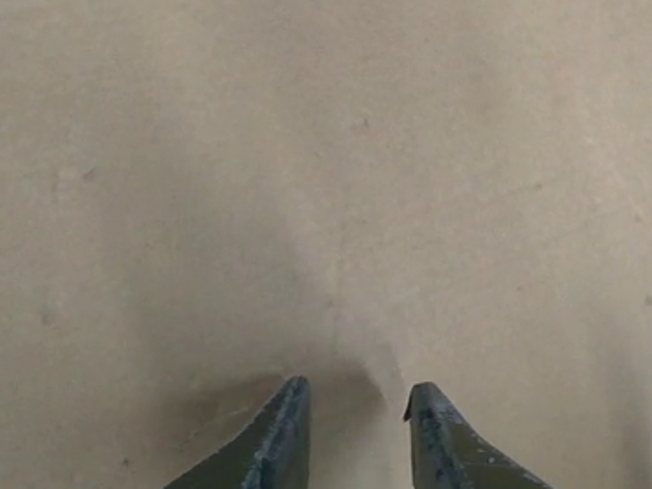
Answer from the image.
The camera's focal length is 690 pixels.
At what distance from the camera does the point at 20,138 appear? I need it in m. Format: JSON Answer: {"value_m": 0.144}
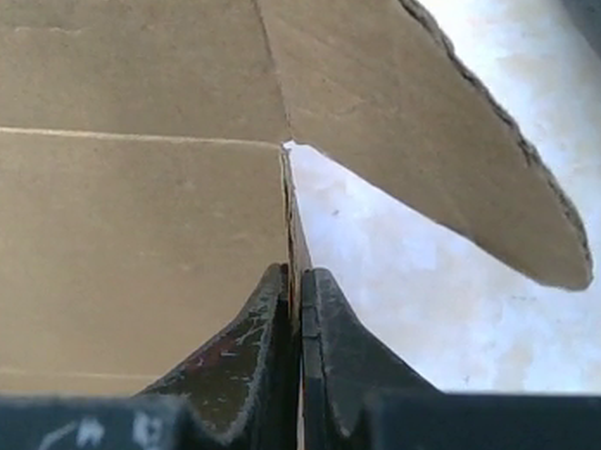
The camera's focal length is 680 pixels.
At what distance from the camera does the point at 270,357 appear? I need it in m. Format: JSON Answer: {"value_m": 0.096}
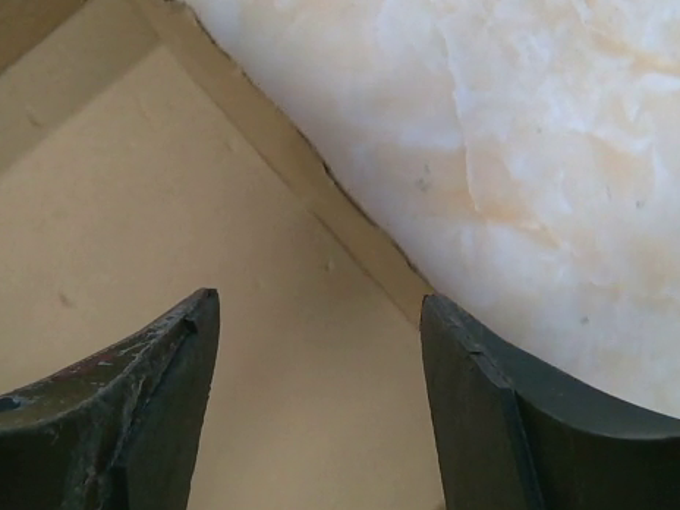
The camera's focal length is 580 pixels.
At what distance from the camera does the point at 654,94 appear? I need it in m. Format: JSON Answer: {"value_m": 0.224}
